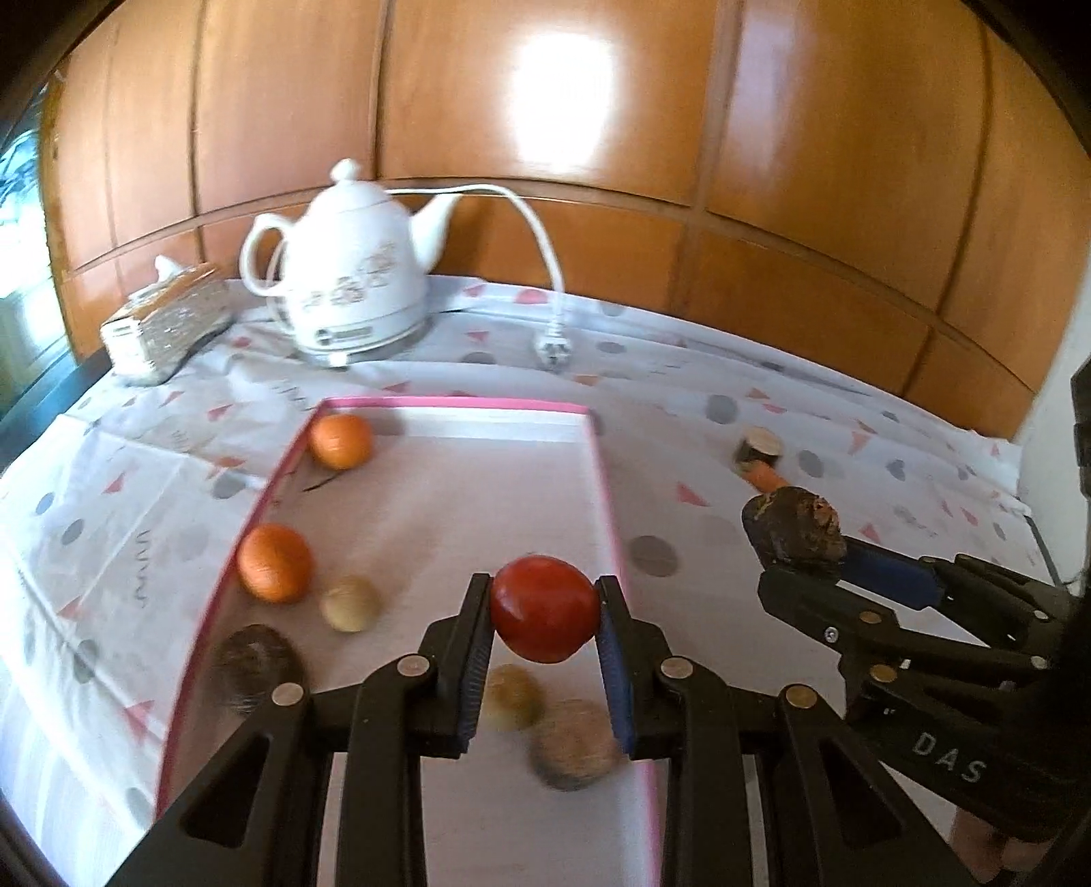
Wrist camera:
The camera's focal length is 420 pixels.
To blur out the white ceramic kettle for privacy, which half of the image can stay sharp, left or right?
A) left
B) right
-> B
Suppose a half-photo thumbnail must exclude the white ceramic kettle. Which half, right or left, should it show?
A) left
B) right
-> B
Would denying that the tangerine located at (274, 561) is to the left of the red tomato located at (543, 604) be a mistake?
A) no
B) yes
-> B
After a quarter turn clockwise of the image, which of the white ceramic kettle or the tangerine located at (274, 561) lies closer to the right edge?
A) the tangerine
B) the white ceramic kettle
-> B
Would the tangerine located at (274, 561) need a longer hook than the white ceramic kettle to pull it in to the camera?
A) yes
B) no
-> B
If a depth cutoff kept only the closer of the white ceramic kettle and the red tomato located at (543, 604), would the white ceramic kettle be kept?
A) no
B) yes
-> A
